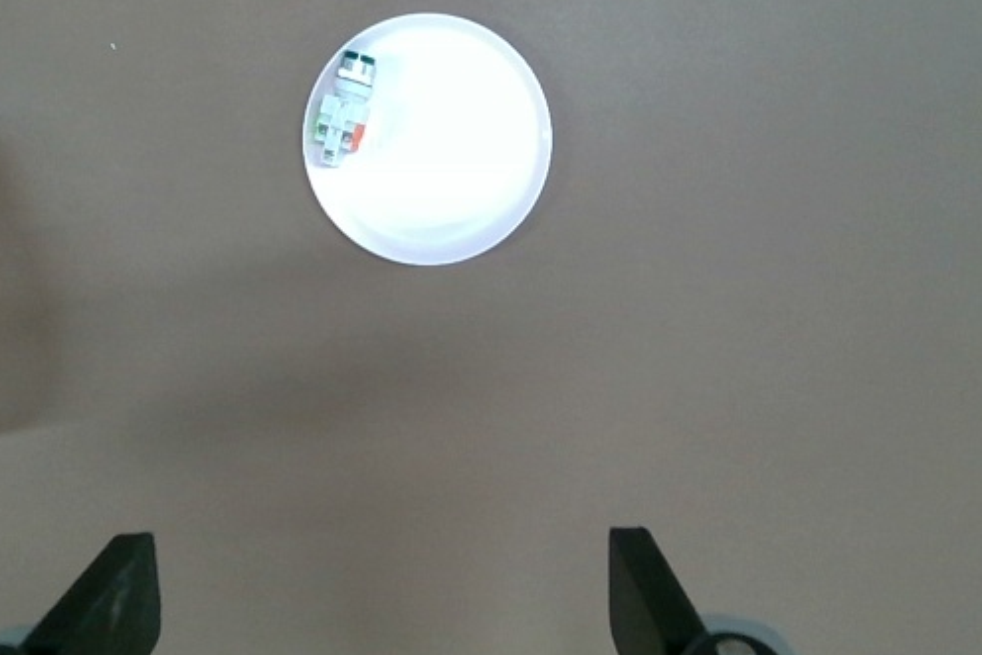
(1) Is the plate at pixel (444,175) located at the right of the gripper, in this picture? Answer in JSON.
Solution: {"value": true}
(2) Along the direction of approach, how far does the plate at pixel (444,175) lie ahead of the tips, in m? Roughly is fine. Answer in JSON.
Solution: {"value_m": 0.43}
